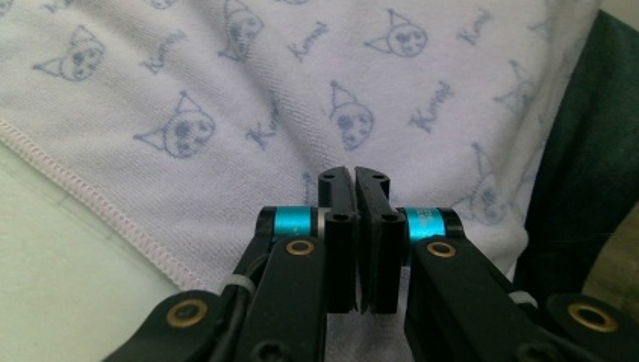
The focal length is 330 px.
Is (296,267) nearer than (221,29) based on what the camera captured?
Yes

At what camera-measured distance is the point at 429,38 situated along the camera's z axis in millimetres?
166

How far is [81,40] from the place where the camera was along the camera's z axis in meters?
0.135

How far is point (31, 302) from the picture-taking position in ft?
0.340

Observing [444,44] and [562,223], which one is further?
[562,223]

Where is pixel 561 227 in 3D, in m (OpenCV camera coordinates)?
(0.166, 0.032, 0.224)

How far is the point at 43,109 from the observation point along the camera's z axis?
115 mm

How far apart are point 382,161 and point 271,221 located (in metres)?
0.062

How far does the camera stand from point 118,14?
142 millimetres

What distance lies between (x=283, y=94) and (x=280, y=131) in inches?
0.56

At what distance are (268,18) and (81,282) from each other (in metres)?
0.132

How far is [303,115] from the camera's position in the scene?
0.408ft

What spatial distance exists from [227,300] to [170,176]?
0.202ft

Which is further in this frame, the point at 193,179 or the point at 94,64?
the point at 94,64

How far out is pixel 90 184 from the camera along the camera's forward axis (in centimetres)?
10.0

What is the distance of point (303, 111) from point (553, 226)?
0.205 m

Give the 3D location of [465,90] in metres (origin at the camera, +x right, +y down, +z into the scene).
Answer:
(0.070, -0.044, 0.157)

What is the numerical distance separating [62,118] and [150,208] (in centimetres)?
5.1

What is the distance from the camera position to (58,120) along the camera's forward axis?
11.3 centimetres

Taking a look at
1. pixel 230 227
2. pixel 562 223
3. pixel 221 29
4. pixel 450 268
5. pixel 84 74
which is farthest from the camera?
pixel 562 223

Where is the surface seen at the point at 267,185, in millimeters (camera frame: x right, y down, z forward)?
(-18, 2, 116)

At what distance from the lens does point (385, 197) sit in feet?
0.292

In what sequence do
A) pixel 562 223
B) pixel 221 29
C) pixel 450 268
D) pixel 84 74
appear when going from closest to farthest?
pixel 450 268
pixel 84 74
pixel 221 29
pixel 562 223
